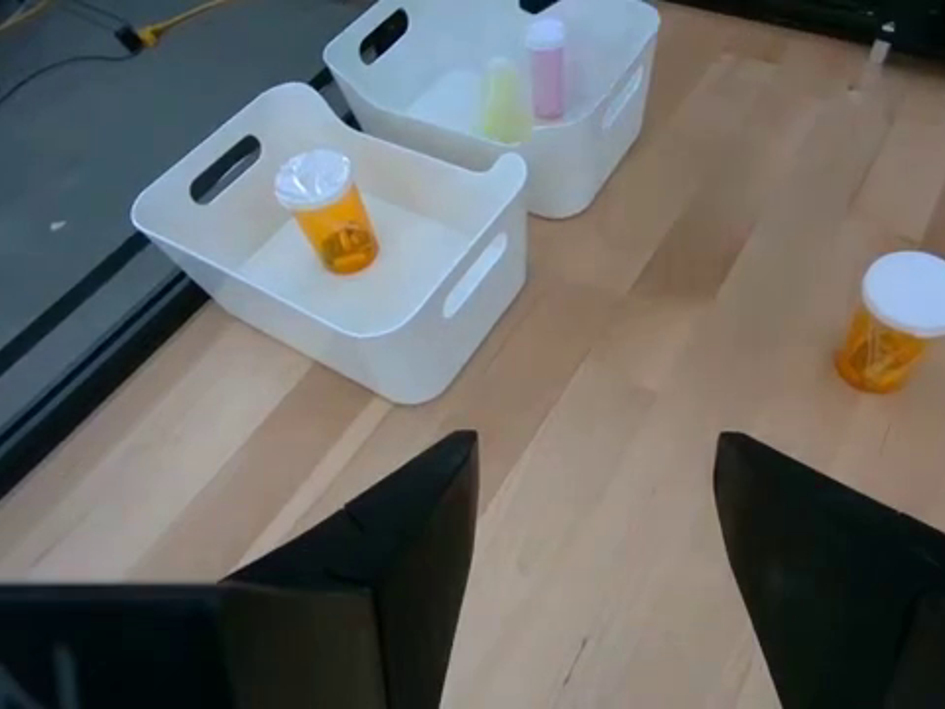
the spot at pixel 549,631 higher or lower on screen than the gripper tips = Lower.
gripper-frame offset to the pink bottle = 6mm left, then 118mm up, then 391mm forward.
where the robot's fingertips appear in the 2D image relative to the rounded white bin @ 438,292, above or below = Below.
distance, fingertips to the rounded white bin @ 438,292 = 210mm.
